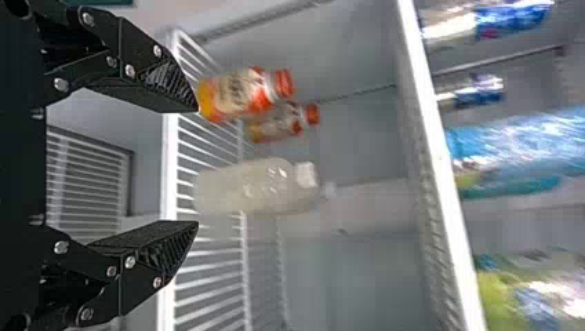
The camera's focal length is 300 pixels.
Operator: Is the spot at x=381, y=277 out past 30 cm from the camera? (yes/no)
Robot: yes
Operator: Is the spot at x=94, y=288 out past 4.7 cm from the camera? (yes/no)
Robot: yes
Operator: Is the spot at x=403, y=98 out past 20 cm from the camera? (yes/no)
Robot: yes
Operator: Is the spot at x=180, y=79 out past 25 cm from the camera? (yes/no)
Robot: no
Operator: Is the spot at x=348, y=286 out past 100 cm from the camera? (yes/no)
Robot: no
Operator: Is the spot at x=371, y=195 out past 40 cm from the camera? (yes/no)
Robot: yes
